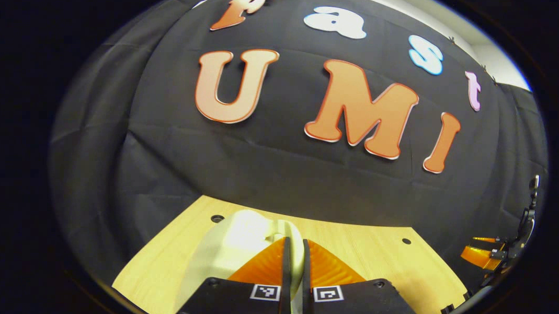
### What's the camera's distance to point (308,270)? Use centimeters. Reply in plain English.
In this image, the depth of point (308,270) is roughly 8.1 cm.

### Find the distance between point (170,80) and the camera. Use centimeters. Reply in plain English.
The range from the camera to point (170,80) is 56.6 cm.

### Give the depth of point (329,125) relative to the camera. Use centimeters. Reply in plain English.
Along the camera's viewing axis, point (329,125) is 53.8 cm out.

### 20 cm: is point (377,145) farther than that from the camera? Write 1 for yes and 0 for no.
1

